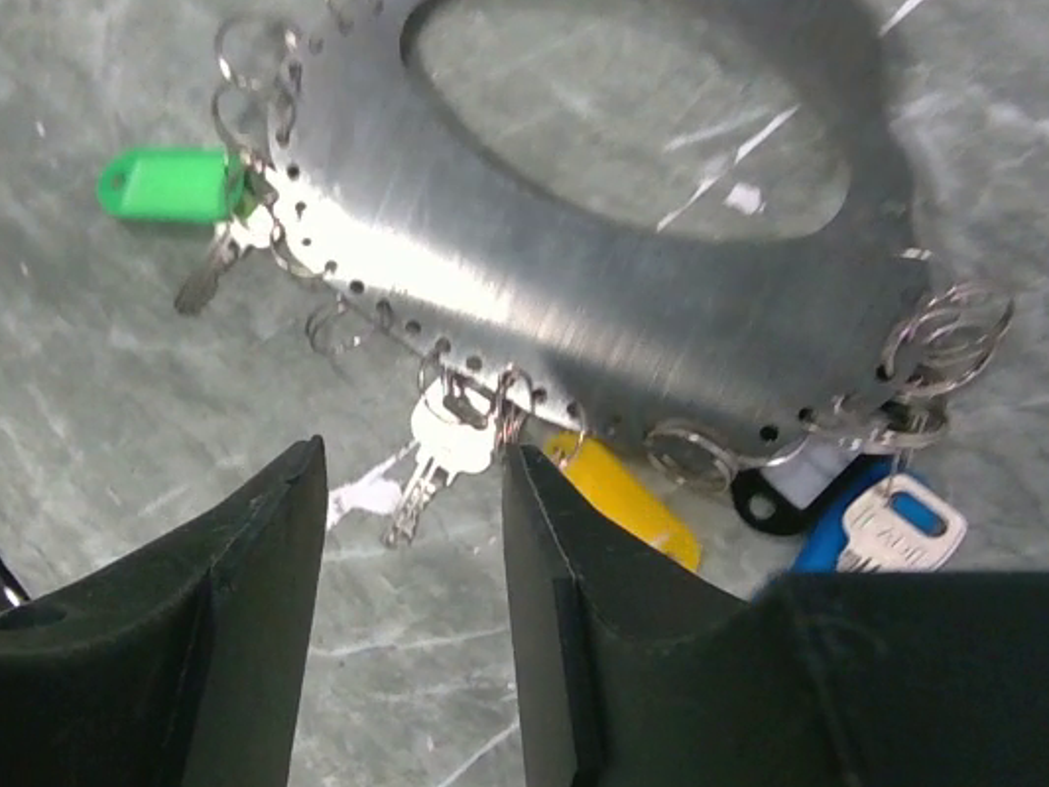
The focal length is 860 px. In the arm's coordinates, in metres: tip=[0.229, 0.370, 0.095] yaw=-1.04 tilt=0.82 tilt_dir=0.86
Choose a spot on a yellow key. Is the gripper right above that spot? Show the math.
Yellow key: at (587, 459)
Going straight down, the gripper lands at: (528, 395)
Gap right in the image: about 0.017 m
Gap up in the image: about -0.014 m
Image right, in the arm's axes = (cos(yaw), sin(yaw)) = (cos(-1.04), sin(-1.04)) = (0.506, -0.862)
Image up, in the arm's axes = (-sin(yaw), cos(yaw)) = (0.862, 0.506)
Move = gap right * image right + gap up * image up = 0.017 * (0.506, -0.862) + (-0.014) * (0.862, 0.506) = (-0.003, -0.022) m
Goal = tip + move = (0.229, 0.370) + (-0.003, -0.022) = (0.226, 0.348) m
Distance to move = sqrt((-0.003)^2 + (-0.022)^2) = 0.022 m
Lined up (within 0.02 m)? 0.022 >= 0.02, so no
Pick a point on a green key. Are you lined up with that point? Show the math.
Green key: at (170, 183)
Going straight down, the gripper lands at: (528, 395)
Gap right in the image: about -0.100 m
Gap up in the image: about 0.056 m
Image right, in the arm's axes = (cos(yaw), sin(yaw)) = (cos(-1.04), sin(-1.04)) = (0.506, -0.862)
Image up, in the arm's axes = (-sin(yaw), cos(yaw)) = (0.862, 0.506)
Move = gap right * image right + gap up * image up = -0.100 * (0.506, -0.862) + 0.056 * (0.862, 0.506) = (-0.002, 0.115) m
Goal = tip + move = (0.229, 0.370) + (-0.002, 0.115) = (0.227, 0.485) m
Distance to move = sqrt((-0.002)^2 + 0.115^2) = 0.115 m
Lined up (within 0.02 m)? 0.115 >= 0.02, so no
